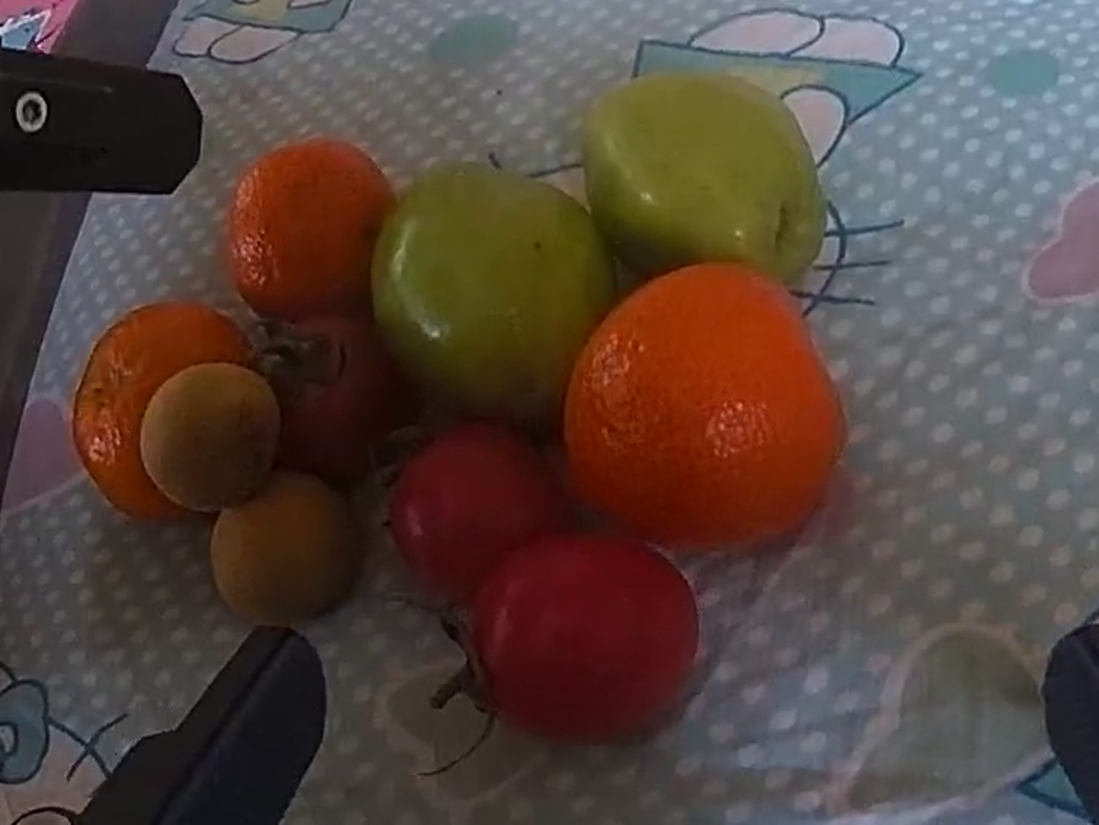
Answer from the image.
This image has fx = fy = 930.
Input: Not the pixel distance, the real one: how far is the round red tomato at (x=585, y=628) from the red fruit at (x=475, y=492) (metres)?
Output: 0.032
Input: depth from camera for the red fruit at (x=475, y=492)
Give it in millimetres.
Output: 140
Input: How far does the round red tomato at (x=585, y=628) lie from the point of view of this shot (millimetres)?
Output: 119
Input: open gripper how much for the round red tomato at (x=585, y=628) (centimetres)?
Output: 3.1
